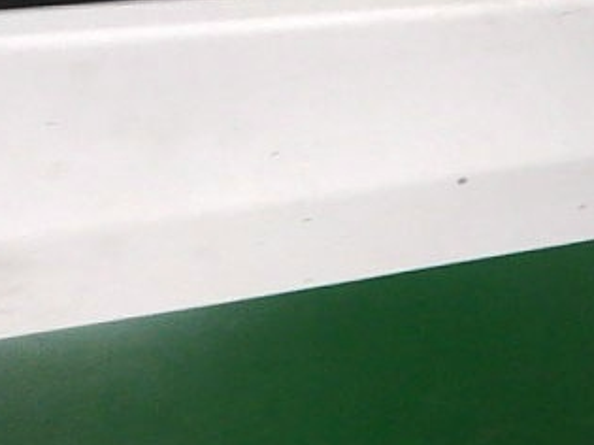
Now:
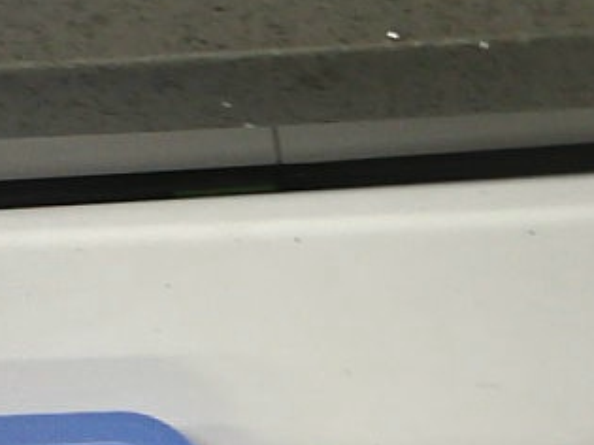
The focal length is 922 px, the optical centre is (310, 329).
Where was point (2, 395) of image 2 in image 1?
out of view
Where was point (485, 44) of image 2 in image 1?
out of view
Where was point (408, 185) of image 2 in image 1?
out of view
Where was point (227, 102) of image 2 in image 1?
out of view
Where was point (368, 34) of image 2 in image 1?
out of view
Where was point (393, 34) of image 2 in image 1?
out of view
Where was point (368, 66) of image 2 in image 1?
out of view
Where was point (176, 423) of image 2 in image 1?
out of view
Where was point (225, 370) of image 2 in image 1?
out of view
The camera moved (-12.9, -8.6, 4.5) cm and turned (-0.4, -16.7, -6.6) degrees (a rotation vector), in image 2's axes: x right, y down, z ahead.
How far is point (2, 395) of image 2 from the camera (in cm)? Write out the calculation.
In image 1: out of view, so can't triangulate
Depth ≈ 36.3 cm
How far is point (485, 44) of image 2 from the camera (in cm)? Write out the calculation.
In image 1: out of view, so can't triangulate
Depth ≈ 30.4 cm
